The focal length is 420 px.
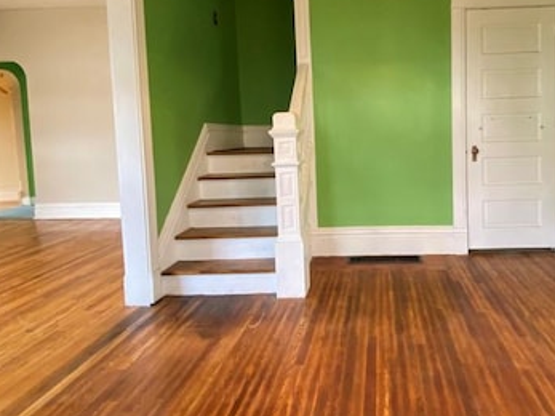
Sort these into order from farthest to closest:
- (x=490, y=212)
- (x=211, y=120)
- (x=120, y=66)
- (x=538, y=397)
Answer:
(x=211, y=120) → (x=490, y=212) → (x=120, y=66) → (x=538, y=397)

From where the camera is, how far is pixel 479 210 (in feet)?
11.9

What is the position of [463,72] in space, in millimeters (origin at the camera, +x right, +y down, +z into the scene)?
(1651, -1197, 3401)

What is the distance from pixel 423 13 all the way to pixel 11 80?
8.92 meters

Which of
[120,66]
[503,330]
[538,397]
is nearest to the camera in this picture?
[538,397]

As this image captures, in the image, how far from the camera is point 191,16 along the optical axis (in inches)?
150

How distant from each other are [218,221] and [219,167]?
2.04ft

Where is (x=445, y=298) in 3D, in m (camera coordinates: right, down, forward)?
(1.18, 0.62, 2.86)

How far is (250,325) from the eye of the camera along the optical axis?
283 cm

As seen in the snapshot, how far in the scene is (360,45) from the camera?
3.57m

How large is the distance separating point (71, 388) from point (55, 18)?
5.59 meters

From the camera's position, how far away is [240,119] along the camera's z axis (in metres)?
4.97

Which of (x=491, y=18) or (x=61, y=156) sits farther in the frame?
(x=61, y=156)

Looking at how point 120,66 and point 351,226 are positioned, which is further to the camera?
point 351,226

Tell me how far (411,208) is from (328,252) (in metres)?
0.86

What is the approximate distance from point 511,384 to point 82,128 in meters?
6.28

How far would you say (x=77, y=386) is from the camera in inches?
94.7

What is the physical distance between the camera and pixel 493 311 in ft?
8.50

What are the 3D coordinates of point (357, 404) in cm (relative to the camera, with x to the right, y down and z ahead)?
(38, 84, 194)

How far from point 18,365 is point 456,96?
11.4ft

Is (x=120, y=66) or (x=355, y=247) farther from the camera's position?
(x=355, y=247)

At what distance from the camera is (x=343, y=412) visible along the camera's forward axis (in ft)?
6.24

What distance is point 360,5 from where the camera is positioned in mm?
3497
